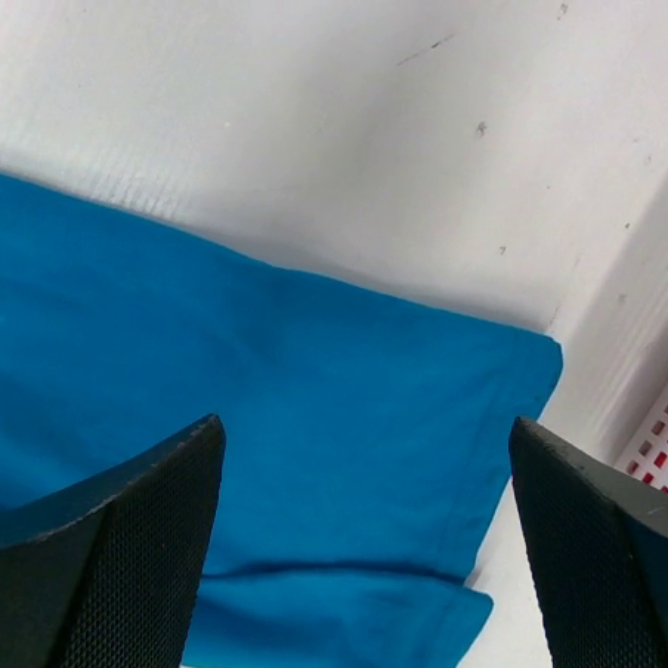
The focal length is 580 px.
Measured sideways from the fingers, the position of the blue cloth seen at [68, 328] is 110 millimeters left.
